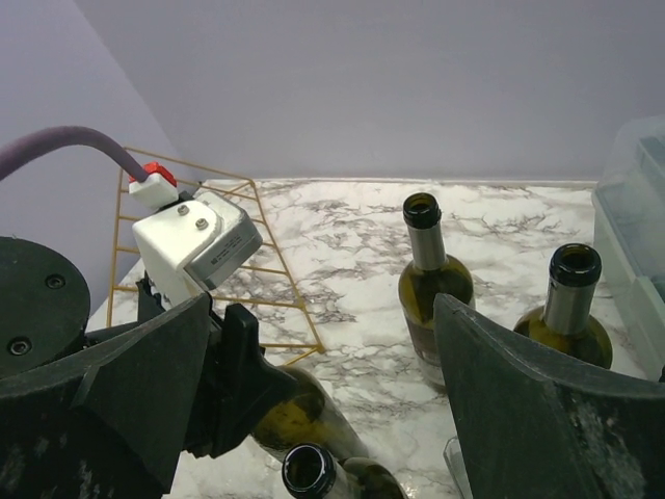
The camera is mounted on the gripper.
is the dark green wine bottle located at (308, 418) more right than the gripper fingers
no
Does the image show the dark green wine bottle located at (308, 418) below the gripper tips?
yes
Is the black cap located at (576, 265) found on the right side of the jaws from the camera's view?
yes
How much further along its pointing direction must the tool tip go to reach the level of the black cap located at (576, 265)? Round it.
8 centimeters
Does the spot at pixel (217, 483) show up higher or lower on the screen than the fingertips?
lower
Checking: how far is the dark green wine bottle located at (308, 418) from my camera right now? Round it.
34 centimeters
